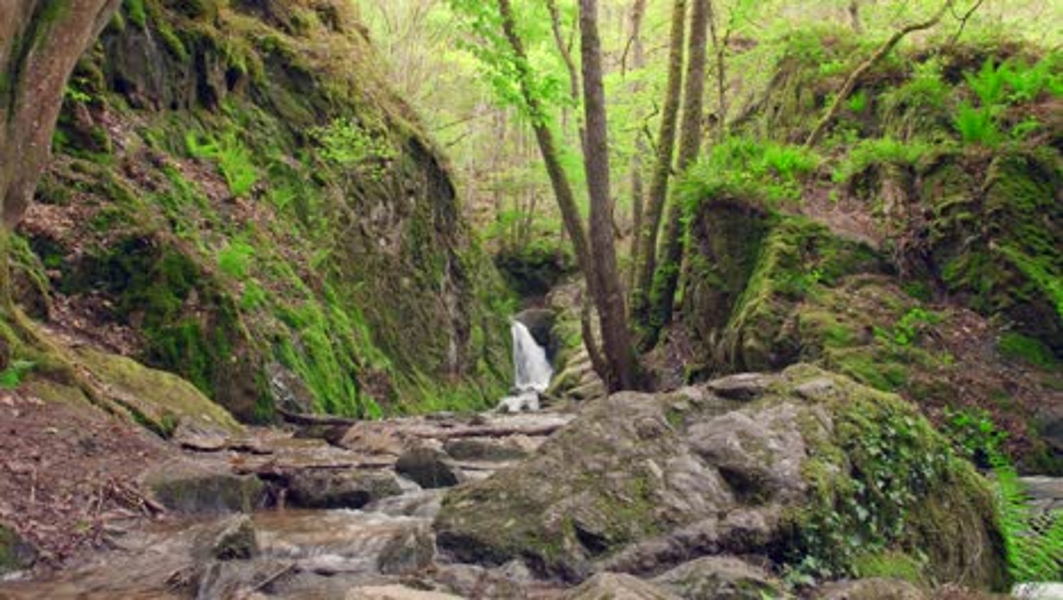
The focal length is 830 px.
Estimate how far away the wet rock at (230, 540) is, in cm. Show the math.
Edges: (191, 549), (260, 544)
True size ≈ 35.9 cm
Size in the image = sqrt((260 - 191)^2 + (549 - 544)^2) = 69 px
Depth = focal length * true size / size in the image = 830 * 35.9 / 69 = 431.8 cm
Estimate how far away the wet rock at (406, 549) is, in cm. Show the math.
Edges: (379, 552), (436, 552)
True size ≈ 29.8 cm
Size in the image = 436 - 379 = 57 px
Depth = focal length * true size / size in the image = 830 * 29.8 / 57 = 433.9 cm
